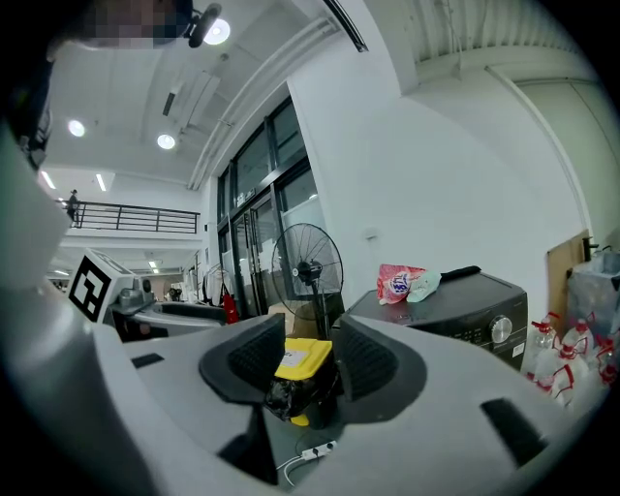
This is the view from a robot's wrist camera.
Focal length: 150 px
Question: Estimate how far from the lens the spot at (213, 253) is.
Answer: 3700 mm

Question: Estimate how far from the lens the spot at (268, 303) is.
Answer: 2410 mm

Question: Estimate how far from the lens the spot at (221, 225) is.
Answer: 3745 mm

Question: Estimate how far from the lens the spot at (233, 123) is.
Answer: 2796 mm

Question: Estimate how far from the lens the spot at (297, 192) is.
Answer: 2188 mm

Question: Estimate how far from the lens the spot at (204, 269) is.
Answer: 3791 mm

